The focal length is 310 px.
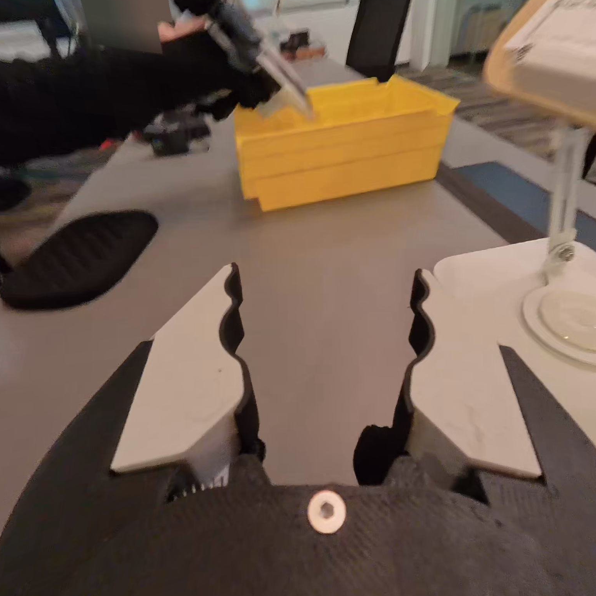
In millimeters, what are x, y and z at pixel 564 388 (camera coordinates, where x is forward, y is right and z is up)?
(203, 190, -64)

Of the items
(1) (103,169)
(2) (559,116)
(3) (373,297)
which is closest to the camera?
(2) (559,116)

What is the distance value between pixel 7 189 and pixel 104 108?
0.17m

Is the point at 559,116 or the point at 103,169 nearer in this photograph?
the point at 559,116

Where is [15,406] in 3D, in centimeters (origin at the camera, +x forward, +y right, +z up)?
(26.8, -21.8, -8.5)

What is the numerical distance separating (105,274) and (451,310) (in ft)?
1.21

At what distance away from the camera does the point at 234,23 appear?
364 mm

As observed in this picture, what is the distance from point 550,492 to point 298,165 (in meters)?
0.41

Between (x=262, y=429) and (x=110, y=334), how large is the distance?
18.4 centimetres

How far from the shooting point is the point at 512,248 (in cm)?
31.7

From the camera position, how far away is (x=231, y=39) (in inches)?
14.52

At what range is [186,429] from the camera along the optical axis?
0.07m

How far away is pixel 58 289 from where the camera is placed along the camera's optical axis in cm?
34.4

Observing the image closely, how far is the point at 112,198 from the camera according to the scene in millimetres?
550

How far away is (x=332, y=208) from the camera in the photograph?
0.44 m

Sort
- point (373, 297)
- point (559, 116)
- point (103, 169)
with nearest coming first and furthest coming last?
1. point (559, 116)
2. point (373, 297)
3. point (103, 169)

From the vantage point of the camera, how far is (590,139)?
1259 millimetres

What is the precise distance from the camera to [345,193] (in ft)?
1.47

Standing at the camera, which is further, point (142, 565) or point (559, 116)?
point (559, 116)

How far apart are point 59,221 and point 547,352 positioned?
24.96 inches

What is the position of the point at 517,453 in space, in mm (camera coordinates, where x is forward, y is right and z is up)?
(58, 44, -31)

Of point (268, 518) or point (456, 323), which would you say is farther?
point (456, 323)

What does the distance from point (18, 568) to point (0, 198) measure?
539 mm
